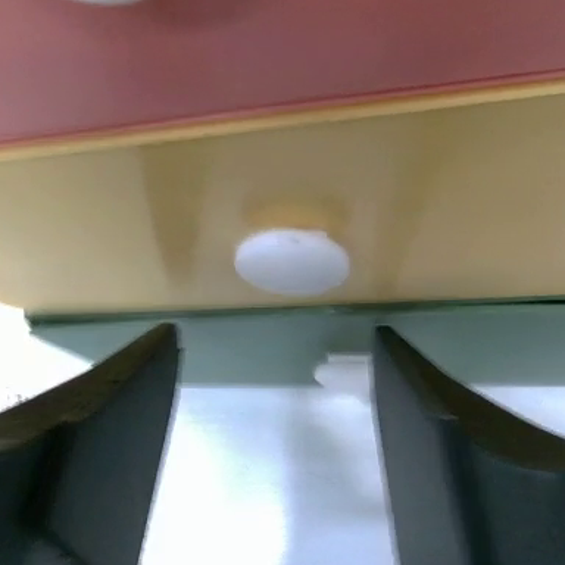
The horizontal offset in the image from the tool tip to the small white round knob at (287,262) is 4mm right.
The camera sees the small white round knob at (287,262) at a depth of 108mm.
